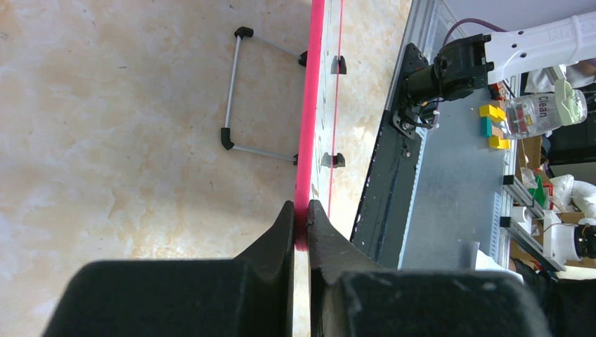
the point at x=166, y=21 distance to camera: 32.4 cm
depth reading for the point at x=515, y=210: 86.9 cm
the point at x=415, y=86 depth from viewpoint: 55.1 cm
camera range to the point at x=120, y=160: 28.5 cm
